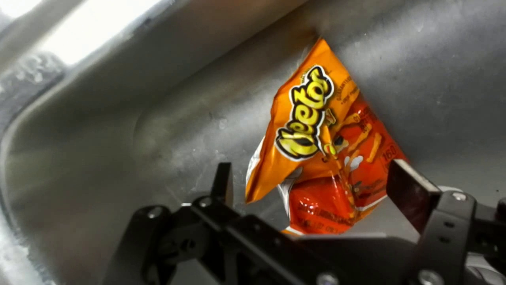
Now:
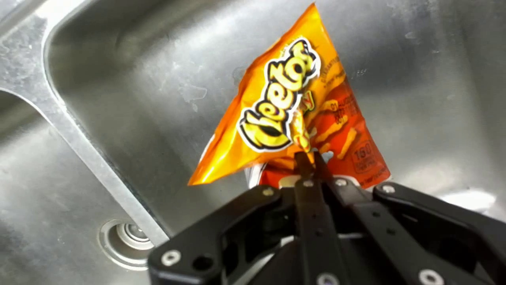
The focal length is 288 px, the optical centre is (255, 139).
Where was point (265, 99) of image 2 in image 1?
moved
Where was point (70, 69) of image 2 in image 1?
[52, 178]
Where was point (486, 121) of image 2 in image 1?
out of view
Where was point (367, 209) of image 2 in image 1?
on the gripper
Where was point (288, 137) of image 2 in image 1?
moved
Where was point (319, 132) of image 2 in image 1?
moved
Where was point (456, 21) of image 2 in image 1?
out of view
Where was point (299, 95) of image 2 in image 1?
moved
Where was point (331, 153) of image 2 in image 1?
moved
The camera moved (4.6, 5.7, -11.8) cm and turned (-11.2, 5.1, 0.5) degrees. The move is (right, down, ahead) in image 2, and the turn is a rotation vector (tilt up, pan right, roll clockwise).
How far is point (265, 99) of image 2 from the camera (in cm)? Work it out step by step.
In image 1: it moved, so can't triangulate
Depth by eye ≈ 14.7 cm
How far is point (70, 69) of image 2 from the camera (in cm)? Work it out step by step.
In image 1: (52, 178)
Lens distortion: small
Corrected for the turn = (52, 178) rotated by (11.2, -5.1, -0.5) degrees = (13, 124)
Parallax in x = 13 - 70 = -57 px
Pixels from centre = 13 - 255 = -242 px
Depth = (focal length * move right - pixels from centre * move ahead) / parallax = (288 * 4.6 - (-242) * (-11.8)) / (-57) = (1324.8 - 2855.6) / (-57) = -1530.8 / (-57) = 26.9 cm
